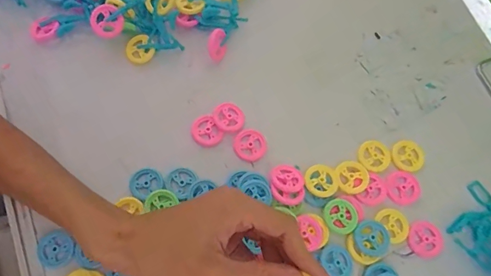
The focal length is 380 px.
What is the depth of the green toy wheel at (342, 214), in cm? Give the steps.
Edges: (340, 197), (340, 235)
True size ≈ 3.2 cm
Size in the image = 235 - 197 = 38 px
Distance from the camera = focal length × true size / size in the image = 380 × 3.2 / 38 = 32.0 cm
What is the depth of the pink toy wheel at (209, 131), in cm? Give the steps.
Edges: (197, 118), (214, 146)
True size ≈ 3.1 cm
Size in the image = √((214 - 197)² + (146 - 118)²) = 33 px
Distance from the camera = focal length × true size / size in the image = 380 × 3.1 / 33 = 35.7 cm
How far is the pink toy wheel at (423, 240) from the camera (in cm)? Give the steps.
Edges: (425, 221), (425, 259)
True size ≈ 3.3 cm
Size in the image = 259 - 221 = 38 px
Distance from the camera = focal length × true size / size in the image = 380 × 3.3 / 38 = 33.0 cm
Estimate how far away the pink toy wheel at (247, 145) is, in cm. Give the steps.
Edges: (232, 146), (267, 146)
True size ≈ 3.2 cm
Size in the image = 267 - 232 = 35 px
Distance from the camera = focal length × true size / size in the image = 380 × 3.2 / 35 = 34.7 cm
